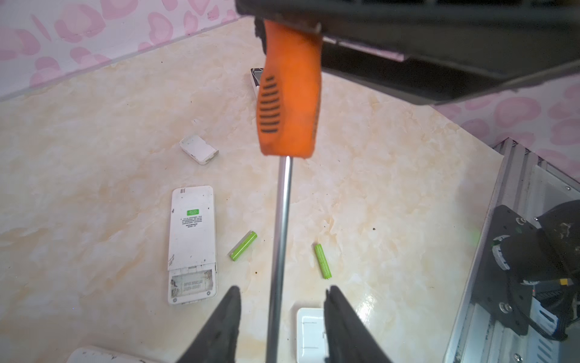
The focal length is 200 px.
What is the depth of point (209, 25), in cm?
54.1
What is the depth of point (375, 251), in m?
0.307
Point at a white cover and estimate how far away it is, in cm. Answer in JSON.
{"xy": [309, 333], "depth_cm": 24.3}
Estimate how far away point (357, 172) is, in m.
0.372
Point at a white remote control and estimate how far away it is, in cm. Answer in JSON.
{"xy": [192, 245], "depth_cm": 25.5}
